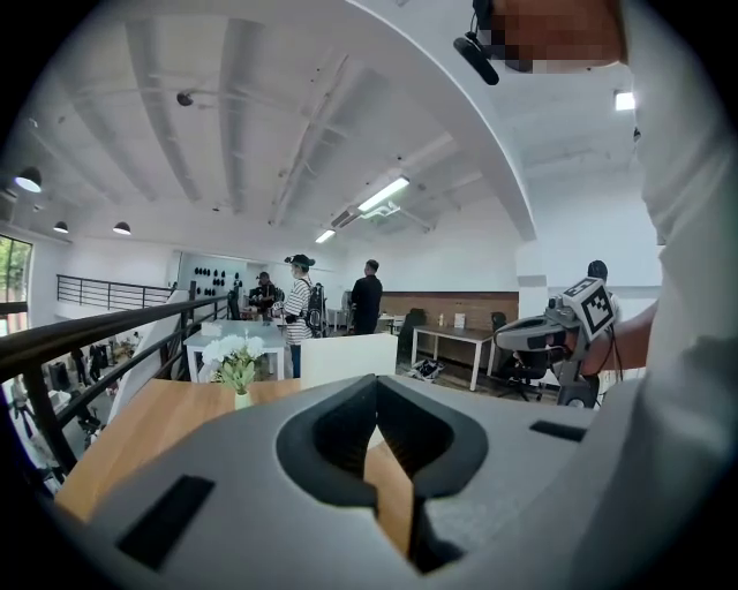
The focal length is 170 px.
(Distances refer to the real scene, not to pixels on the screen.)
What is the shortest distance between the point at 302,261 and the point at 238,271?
5.463 m

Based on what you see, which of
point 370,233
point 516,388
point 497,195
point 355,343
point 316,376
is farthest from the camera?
point 370,233

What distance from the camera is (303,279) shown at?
1694mm

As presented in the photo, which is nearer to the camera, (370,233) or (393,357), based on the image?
(393,357)

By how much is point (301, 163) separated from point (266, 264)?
4177 mm

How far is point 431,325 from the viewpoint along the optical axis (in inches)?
132.75

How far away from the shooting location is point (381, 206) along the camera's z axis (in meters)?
2.989

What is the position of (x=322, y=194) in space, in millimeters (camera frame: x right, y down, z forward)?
(-1121, -2250, 3617)

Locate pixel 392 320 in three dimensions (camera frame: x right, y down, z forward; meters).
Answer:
(0.501, 0.682, 3.980)

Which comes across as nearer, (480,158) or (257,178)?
(480,158)

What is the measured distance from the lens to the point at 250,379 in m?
0.409

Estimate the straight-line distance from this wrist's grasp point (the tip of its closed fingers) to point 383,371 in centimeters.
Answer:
36.2

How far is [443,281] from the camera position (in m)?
3.443

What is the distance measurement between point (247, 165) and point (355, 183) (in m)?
2.306

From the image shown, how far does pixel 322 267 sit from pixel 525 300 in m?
5.804

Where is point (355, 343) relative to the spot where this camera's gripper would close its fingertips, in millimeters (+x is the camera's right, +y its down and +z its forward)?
(-44, 69, 284)

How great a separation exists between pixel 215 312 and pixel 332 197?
3.341 metres

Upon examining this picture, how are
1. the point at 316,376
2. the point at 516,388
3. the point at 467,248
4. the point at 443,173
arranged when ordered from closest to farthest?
1. the point at 316,376
2. the point at 516,388
3. the point at 443,173
4. the point at 467,248

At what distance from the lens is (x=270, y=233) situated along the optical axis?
5307 millimetres

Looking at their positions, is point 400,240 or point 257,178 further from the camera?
point 400,240

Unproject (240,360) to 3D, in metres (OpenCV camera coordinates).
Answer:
(-0.357, 0.188, 0.391)

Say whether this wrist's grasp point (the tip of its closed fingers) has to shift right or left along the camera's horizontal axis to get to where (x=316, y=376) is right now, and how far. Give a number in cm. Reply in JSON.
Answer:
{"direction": "left", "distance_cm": 12.0}

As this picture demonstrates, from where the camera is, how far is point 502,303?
2.516 metres

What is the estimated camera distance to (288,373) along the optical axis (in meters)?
2.209

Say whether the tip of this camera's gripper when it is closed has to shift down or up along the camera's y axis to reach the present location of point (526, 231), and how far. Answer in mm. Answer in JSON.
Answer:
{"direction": "up", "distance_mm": 832}

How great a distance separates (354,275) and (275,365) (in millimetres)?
4268

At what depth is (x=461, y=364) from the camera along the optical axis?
2.974 metres
